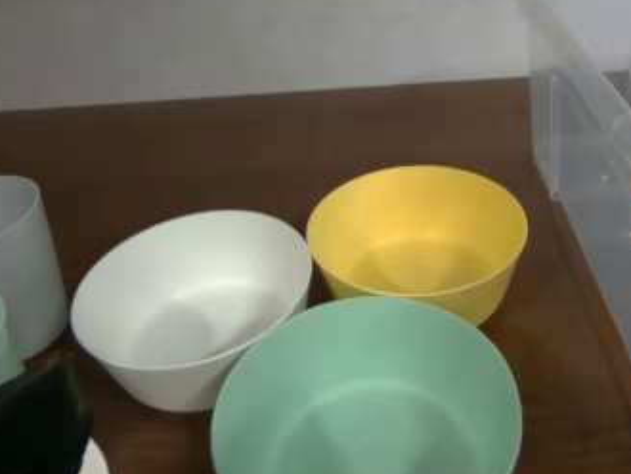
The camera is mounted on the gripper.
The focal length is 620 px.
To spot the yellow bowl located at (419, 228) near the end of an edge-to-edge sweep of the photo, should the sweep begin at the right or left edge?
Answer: Left.
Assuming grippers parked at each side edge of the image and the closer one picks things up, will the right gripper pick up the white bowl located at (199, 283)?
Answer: No.
